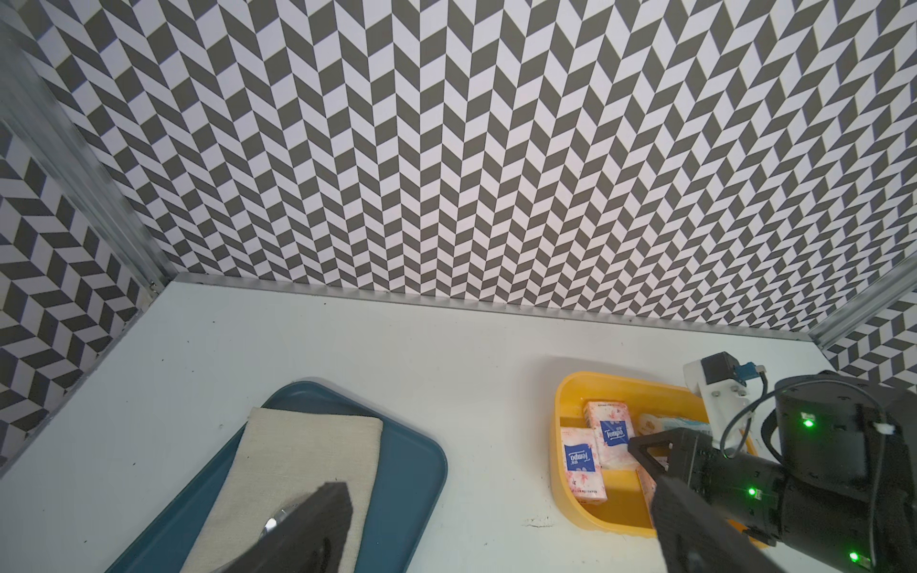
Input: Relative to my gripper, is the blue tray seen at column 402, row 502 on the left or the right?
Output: left
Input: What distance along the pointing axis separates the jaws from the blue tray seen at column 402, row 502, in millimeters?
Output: 151 mm
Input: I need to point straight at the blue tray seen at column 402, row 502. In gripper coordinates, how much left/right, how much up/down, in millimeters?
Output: left: 82 mm, then down: 247 mm
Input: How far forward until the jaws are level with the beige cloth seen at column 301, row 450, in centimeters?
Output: 17.5 cm
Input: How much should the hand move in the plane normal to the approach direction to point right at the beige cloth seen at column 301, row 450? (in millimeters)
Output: left: 192 mm, then down: 202 mm
